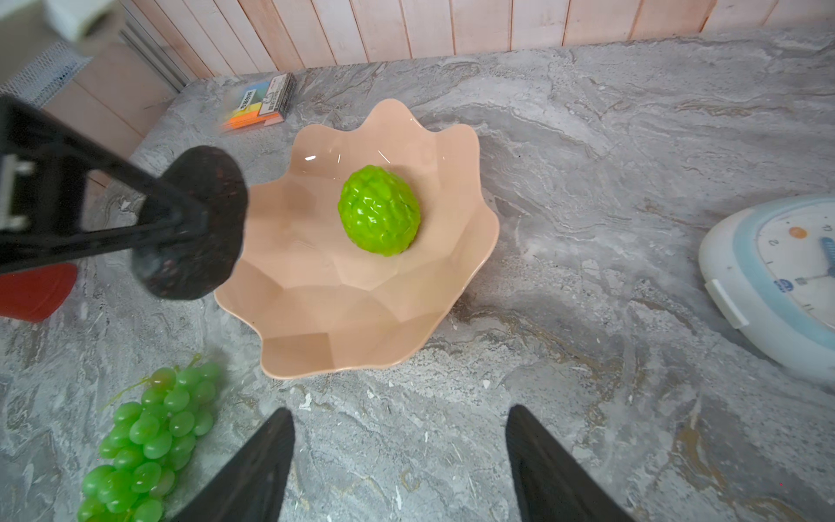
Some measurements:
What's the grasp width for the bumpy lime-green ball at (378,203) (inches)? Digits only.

2.9

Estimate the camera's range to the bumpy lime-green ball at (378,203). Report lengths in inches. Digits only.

9.5

